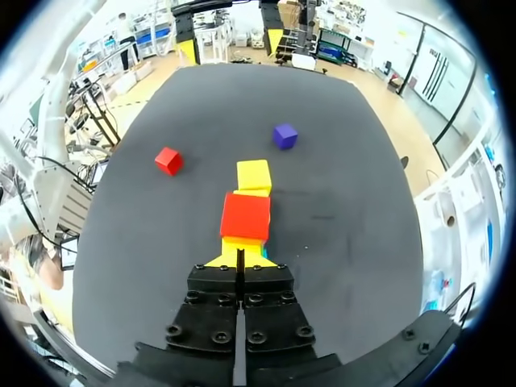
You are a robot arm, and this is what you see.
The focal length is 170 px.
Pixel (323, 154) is 0 inches above the table.
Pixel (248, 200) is 5 inches above the table.
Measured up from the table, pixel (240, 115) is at 0 inches.
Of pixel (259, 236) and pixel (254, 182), pixel (254, 182) is lower.
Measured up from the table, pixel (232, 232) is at 5 inches.
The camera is 9 inches above the table.
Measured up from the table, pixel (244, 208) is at 5 inches.
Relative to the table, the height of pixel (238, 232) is 5 inches.
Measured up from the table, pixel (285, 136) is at 1 inch.
